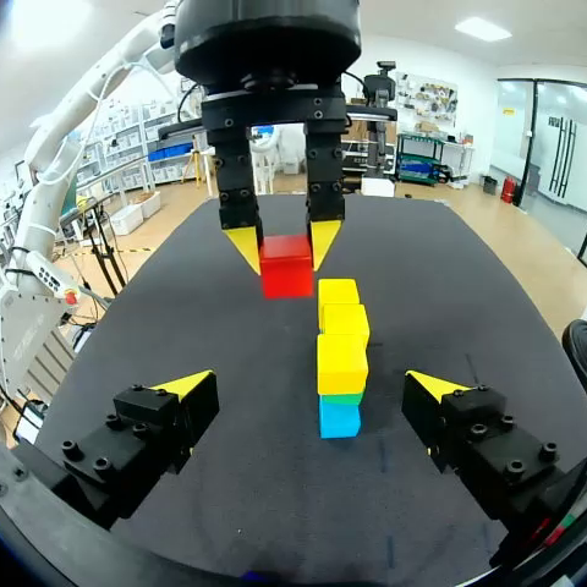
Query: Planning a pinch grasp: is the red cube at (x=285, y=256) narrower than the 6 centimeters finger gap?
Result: Yes.
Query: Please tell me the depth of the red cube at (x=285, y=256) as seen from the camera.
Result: 153 millimeters or so.
